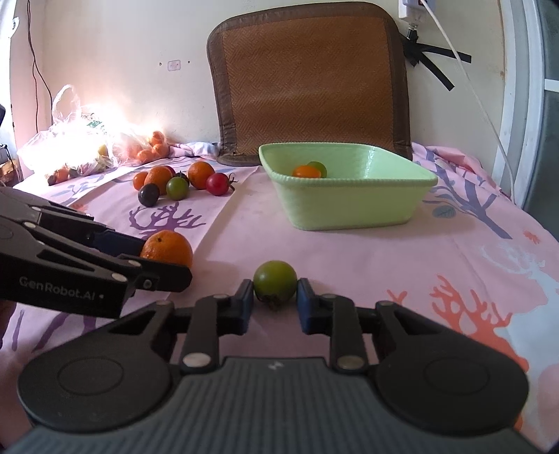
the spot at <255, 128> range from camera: 19.9 inches
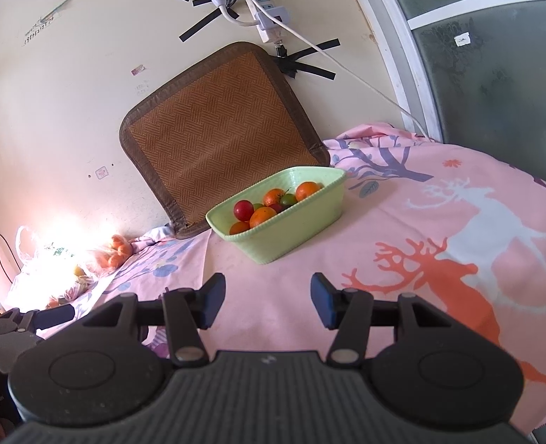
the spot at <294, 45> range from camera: 19.3 inches
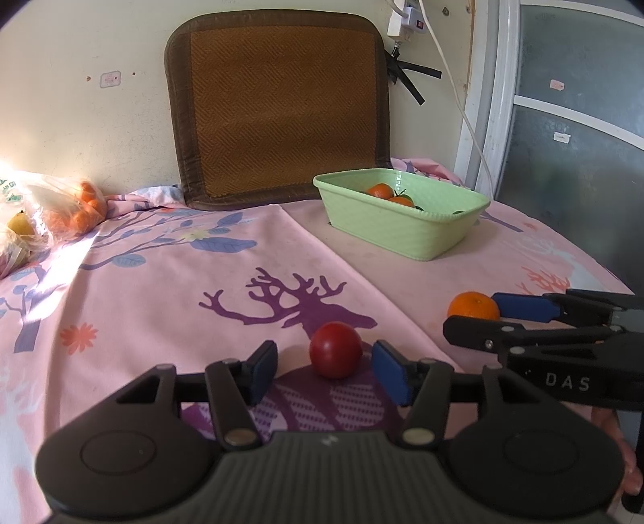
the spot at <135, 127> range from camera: 13.5 inches
